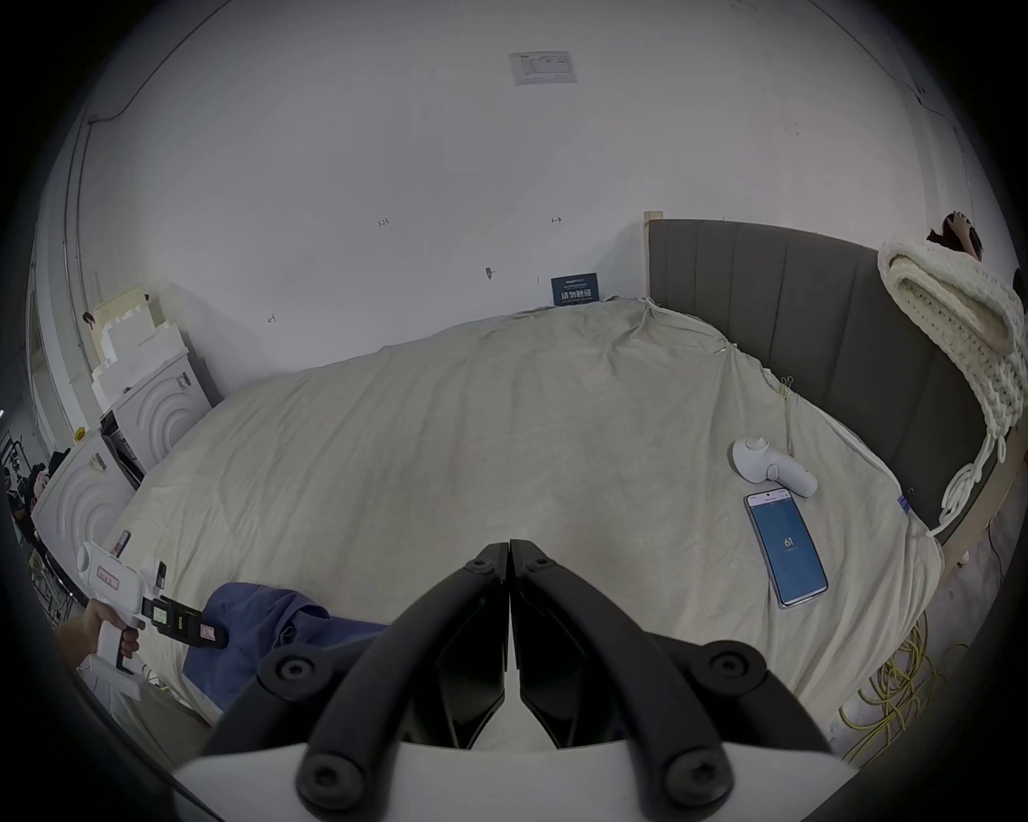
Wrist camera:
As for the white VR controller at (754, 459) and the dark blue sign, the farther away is the dark blue sign.
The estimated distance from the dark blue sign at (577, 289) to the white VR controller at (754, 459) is 94.2 centimeters.
